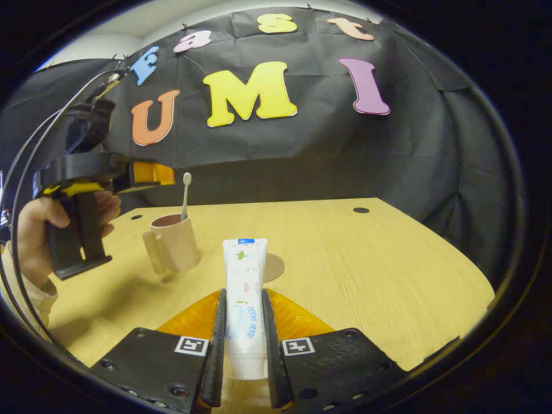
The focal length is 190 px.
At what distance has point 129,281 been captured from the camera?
9.45 inches

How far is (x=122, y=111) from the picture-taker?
2.129 ft

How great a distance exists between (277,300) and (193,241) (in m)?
0.24

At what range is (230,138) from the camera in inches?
25.44

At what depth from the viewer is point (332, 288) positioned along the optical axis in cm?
24.4

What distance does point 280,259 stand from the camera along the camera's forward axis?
13.19 inches

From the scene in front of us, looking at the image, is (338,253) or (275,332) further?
(338,253)

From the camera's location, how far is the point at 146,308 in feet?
0.61

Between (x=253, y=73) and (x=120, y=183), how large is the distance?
29.68 inches

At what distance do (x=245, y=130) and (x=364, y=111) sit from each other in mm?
454

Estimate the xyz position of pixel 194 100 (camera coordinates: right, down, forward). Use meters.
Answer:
(-0.340, -0.547, 0.628)

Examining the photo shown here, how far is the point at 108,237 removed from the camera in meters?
0.42

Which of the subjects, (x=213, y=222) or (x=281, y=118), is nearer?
(x=213, y=222)

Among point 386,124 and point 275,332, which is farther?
point 386,124

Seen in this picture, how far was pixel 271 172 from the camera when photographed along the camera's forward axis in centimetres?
66.5

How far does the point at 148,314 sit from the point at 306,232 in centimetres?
38.5

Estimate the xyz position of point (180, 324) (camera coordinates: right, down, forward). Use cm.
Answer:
(-5.2, 7.8, 7.5)
